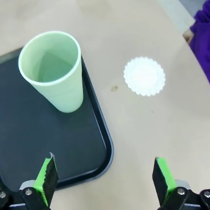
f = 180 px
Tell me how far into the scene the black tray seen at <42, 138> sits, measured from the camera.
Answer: around 0.346 metres
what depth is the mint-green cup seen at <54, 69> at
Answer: around 0.322 metres
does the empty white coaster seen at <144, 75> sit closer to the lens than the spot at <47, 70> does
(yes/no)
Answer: no
